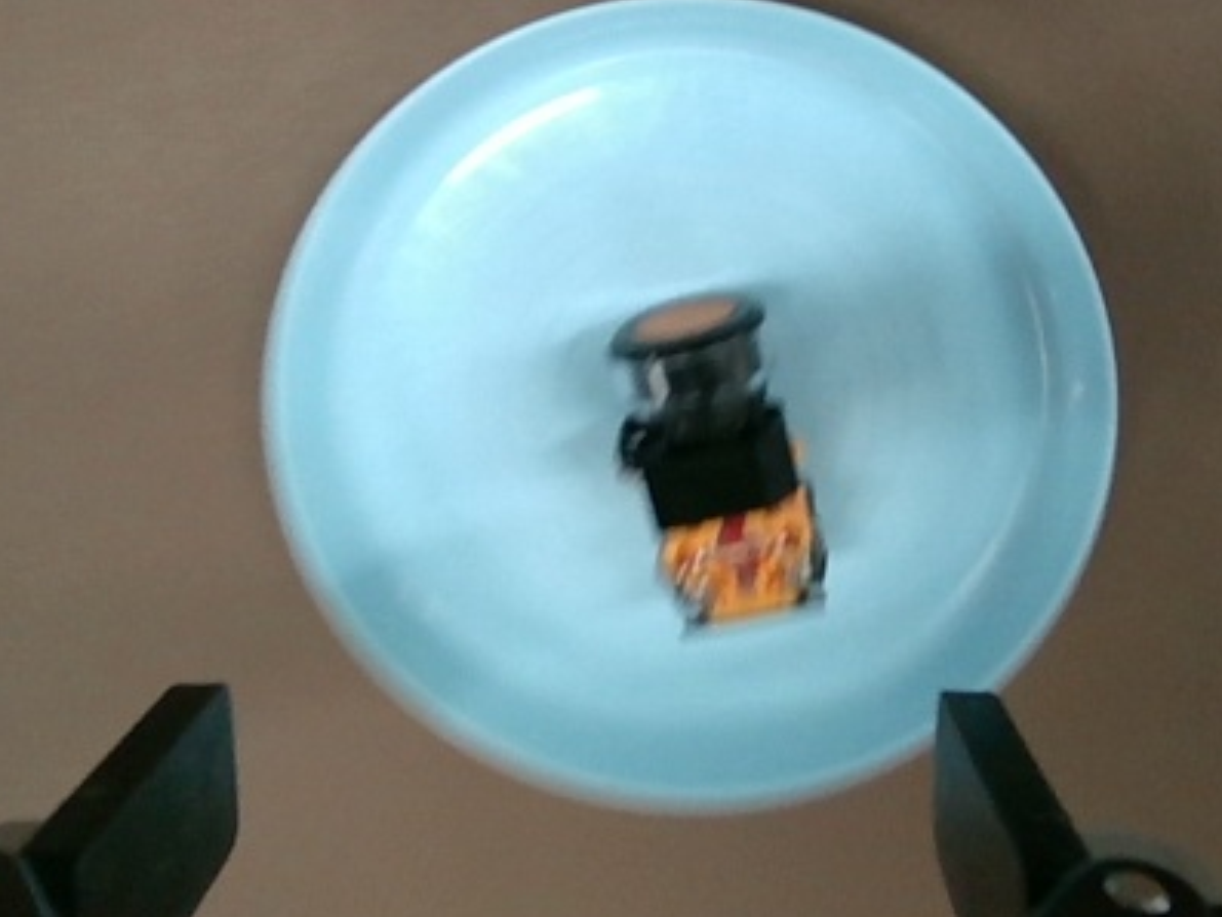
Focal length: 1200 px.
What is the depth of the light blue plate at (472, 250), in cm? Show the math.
True span ≈ 18.6 cm
Edge pixels: (358, 658), (1020, 145)
Span in pixels = √((1020 − 358)² + (658 − 145)²) = 838 px
Distance = focal length × true span ÷ span in pixels = 1200 × 18.6 ÷ 838 = 26.6 cm
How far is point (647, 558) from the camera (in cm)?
28.0
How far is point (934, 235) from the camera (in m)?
0.256
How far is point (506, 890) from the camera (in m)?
0.310
